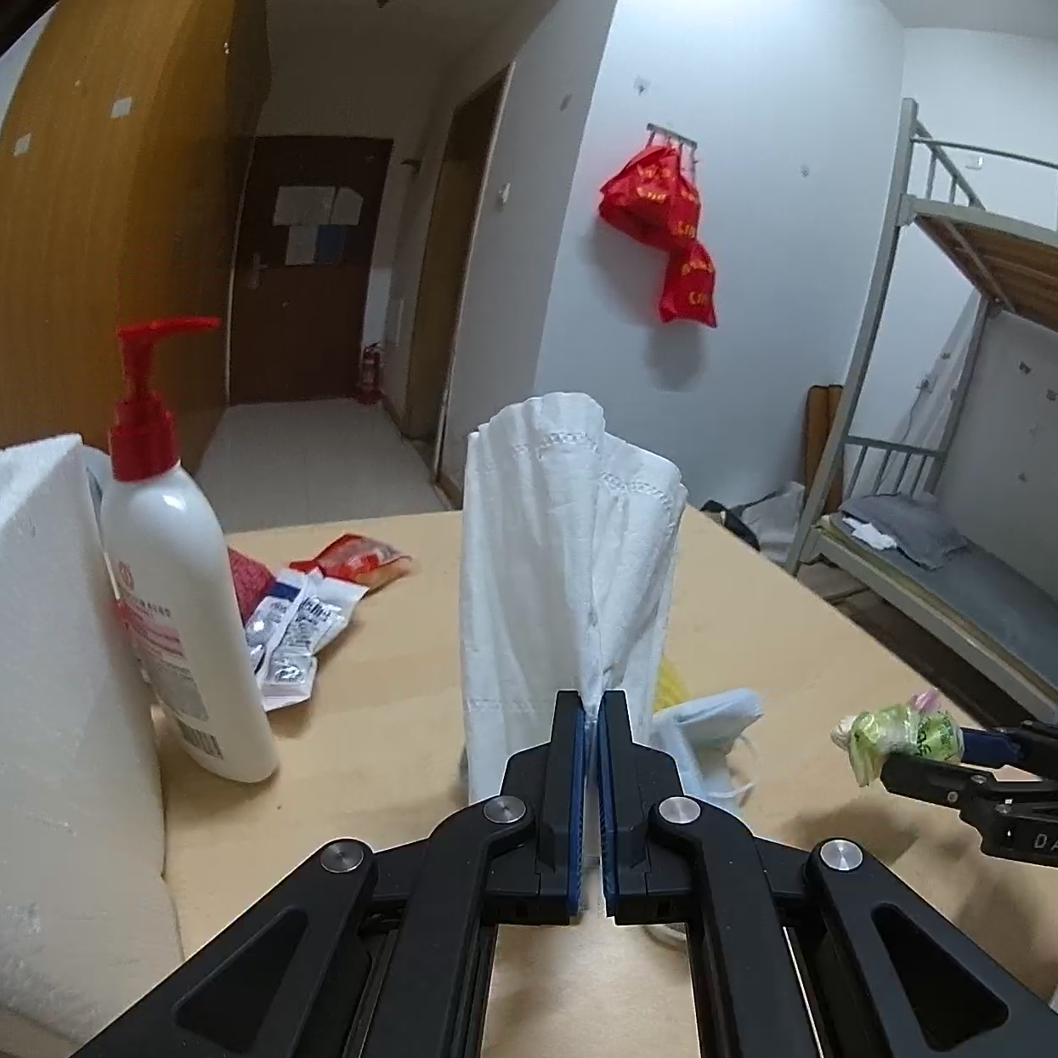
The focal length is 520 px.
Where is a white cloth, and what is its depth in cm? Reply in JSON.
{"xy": [572, 514], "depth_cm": 12.7}
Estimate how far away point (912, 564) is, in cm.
132.6
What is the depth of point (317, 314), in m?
3.097
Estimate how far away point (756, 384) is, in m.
1.957
